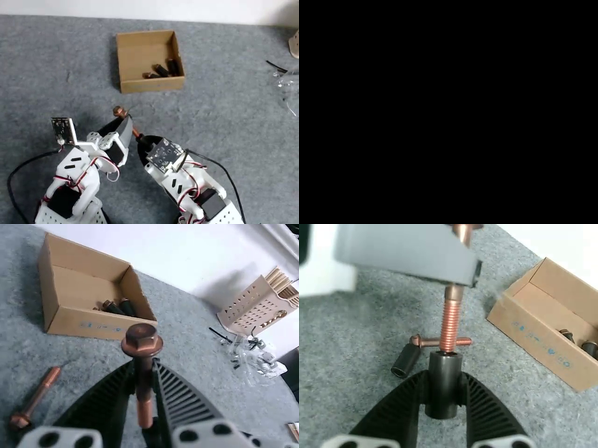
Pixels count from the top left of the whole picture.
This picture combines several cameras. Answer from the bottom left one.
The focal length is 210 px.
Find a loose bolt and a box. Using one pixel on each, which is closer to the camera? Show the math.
Loose bolt: pixel (35, 399), depth ≈ 19.9 cm
Box: pixel (89, 294), depth ≈ 35.0 cm
Compare the depths: 19.9 < 35.0
Answer: loose bolt
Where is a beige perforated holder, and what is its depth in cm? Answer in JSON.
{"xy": [262, 308], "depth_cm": 56.9}
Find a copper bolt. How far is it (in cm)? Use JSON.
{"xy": [141, 341], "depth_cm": 10.9}
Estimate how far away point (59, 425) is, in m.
0.081
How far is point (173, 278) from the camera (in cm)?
55.8
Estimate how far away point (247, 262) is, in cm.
57.7
